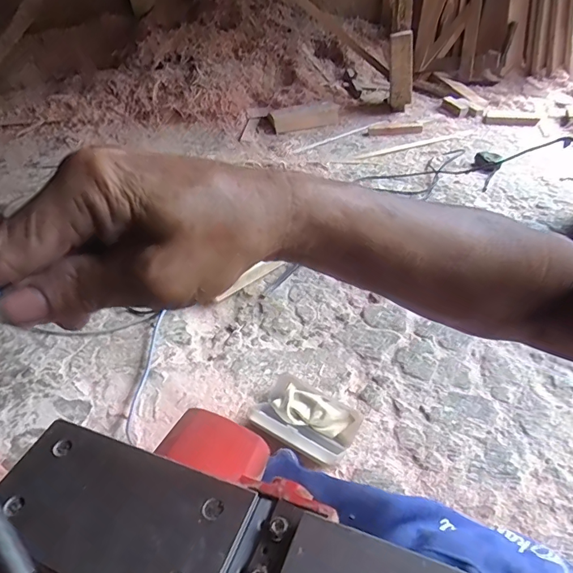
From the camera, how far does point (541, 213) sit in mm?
1197

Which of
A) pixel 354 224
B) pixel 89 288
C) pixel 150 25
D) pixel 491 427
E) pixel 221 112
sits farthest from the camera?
pixel 150 25

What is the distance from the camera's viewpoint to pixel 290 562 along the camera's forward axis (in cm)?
23.2

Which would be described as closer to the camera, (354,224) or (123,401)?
(354,224)

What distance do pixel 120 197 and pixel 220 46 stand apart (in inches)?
74.24

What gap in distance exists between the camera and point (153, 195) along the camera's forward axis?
0.570ft

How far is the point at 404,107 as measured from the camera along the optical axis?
1.683m

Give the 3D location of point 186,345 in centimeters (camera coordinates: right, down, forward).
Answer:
(-19.1, 11.2, 86.6)

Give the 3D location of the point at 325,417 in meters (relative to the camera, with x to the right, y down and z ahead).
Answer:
(0.062, 0.207, 0.716)

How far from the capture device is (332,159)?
1489mm

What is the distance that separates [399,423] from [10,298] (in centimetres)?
65.5

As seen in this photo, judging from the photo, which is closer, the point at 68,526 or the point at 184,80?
the point at 68,526

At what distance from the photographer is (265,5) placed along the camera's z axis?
73.75 inches

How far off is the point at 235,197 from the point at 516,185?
1.361 meters

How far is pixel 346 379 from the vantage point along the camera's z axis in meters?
0.802

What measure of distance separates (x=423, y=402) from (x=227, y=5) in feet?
5.954

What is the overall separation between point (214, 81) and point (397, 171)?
2.523 ft

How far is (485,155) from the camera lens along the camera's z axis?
1.389 m

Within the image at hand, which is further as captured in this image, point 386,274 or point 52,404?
point 52,404

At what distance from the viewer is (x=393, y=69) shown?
1.641 meters

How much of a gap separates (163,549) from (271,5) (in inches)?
82.18

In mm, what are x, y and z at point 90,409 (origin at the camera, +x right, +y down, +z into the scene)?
(-330, 208, 763)

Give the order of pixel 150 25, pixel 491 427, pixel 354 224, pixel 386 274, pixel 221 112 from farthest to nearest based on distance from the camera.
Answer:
pixel 150 25
pixel 221 112
pixel 491 427
pixel 386 274
pixel 354 224
